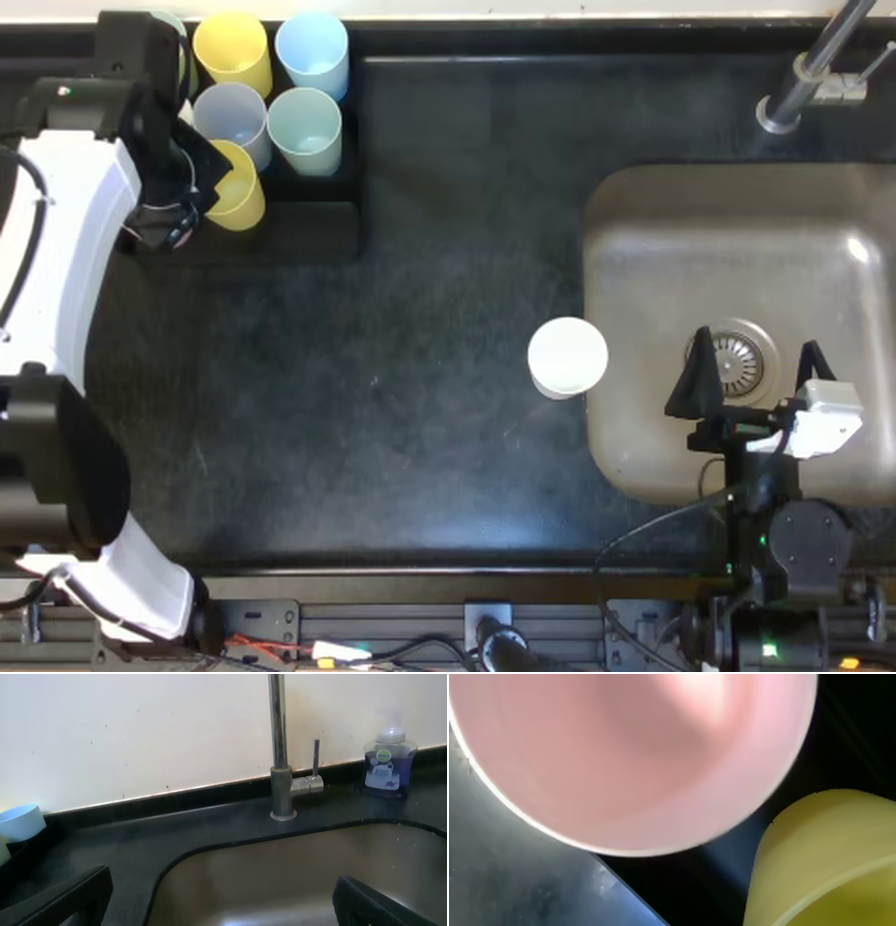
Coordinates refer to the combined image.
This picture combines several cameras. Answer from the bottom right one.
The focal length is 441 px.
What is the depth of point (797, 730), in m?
0.09
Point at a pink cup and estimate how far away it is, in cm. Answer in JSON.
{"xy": [628, 707], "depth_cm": 15.5}
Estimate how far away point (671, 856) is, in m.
0.19
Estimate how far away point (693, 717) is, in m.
0.16
